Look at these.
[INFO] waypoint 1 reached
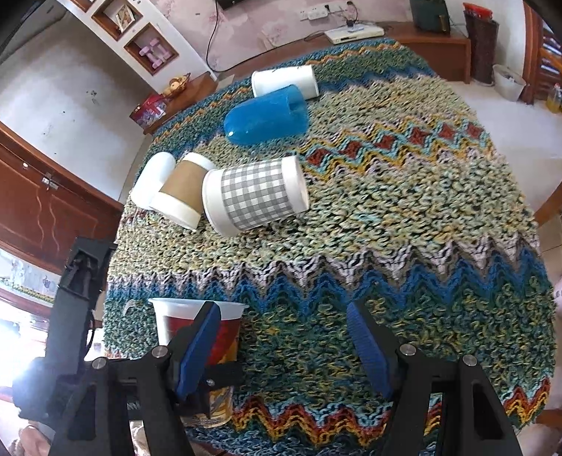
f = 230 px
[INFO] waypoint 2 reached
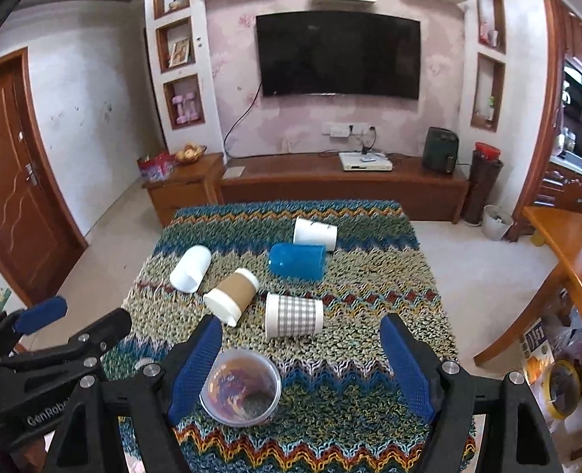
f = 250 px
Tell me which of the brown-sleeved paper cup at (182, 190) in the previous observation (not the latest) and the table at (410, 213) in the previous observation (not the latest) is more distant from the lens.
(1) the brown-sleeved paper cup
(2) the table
(1) the brown-sleeved paper cup
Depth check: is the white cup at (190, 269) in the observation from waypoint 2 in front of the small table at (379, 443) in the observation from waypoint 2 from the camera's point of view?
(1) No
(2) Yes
(1) No
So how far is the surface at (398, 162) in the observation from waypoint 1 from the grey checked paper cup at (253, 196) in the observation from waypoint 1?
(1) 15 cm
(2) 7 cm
(1) 15 cm
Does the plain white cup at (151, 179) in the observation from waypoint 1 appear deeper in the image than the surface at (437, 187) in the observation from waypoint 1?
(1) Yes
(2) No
(1) Yes
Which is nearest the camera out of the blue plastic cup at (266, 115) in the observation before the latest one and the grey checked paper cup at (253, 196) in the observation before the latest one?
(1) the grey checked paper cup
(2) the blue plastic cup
(1) the grey checked paper cup
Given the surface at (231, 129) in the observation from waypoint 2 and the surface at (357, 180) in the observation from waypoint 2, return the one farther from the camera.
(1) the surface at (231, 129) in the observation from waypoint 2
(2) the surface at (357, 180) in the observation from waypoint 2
(1) the surface at (231, 129) in the observation from waypoint 2
